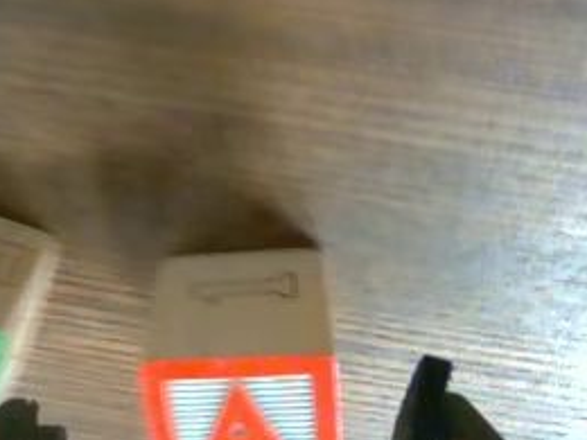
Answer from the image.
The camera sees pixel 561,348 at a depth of 15 centimeters.
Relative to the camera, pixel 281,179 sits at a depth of 13 centimeters.
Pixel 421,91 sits 12 centimeters from the camera.
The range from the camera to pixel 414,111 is 12 centimeters.
